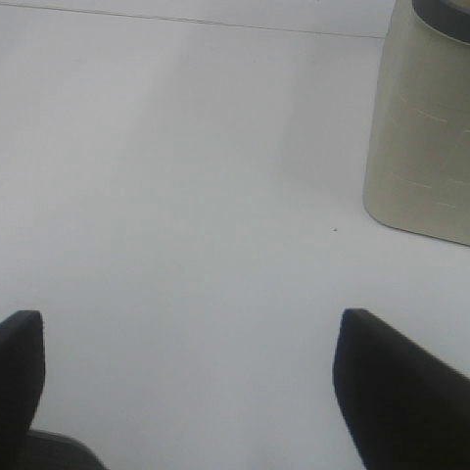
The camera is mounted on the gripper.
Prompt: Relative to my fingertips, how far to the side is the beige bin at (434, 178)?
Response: I'd say 20.5 cm to the right.

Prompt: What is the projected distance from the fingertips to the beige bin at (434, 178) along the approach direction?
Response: I'd say 28.1 cm.

